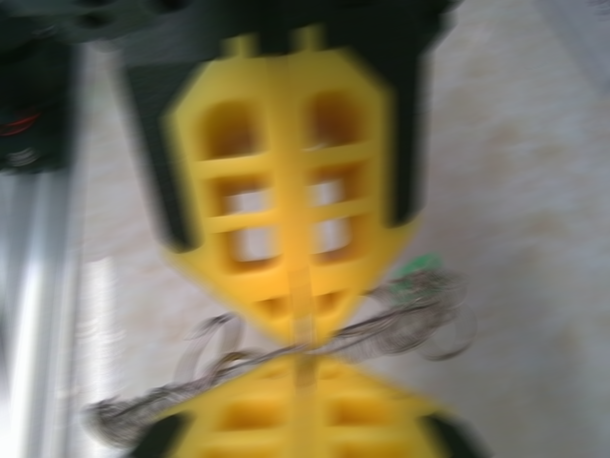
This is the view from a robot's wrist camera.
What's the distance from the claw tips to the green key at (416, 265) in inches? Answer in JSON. {"value_in": 12.1}
